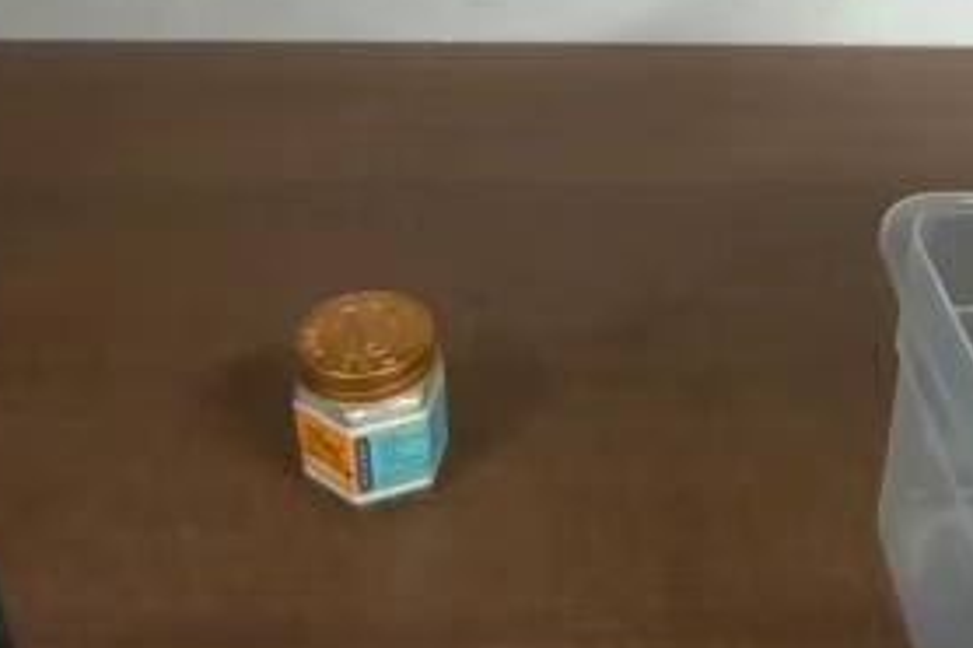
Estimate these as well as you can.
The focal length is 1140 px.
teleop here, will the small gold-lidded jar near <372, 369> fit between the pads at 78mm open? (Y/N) Y.
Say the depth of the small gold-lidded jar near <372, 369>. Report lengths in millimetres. 318mm.
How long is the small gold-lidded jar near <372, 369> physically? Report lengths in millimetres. 61mm.
